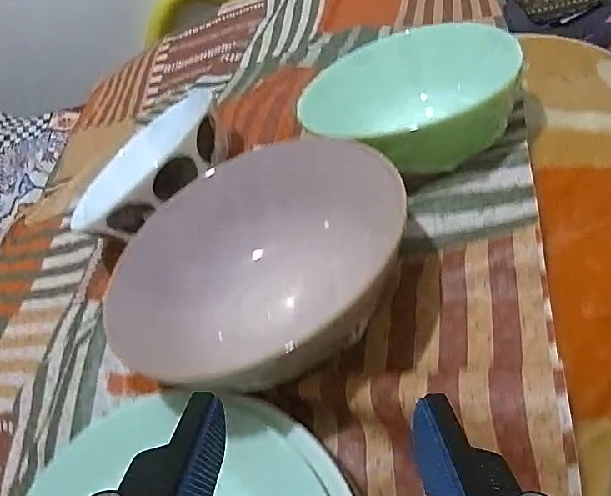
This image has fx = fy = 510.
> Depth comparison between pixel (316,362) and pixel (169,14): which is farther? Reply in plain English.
That would be pixel (169,14).
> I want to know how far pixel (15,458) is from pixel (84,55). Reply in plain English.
My estimate is 154.4 cm.
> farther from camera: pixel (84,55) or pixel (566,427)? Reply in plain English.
The farther one is pixel (84,55).
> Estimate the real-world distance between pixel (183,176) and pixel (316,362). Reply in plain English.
Best guess: 17.1 cm.
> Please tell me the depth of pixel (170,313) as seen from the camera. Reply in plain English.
The depth is 26.6 cm.
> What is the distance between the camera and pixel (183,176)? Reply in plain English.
About 32.5 cm from the camera.
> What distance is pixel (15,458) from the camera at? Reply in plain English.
Depth: 29.1 cm.
